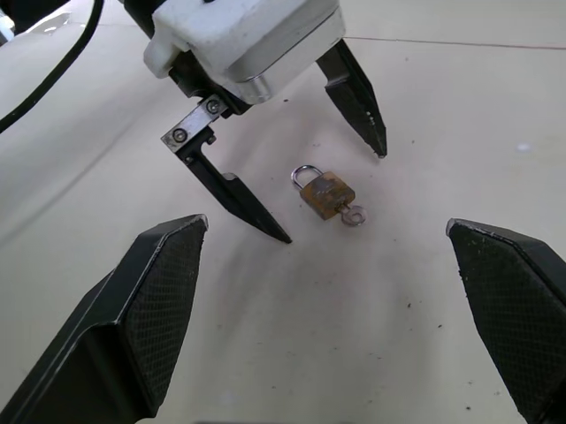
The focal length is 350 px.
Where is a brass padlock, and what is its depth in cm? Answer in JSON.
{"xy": [327, 193], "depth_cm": 19.6}
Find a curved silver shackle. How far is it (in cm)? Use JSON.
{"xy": [299, 170], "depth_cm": 21.6}
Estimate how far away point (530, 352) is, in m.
0.07
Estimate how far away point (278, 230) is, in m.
0.19
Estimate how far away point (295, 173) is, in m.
0.21
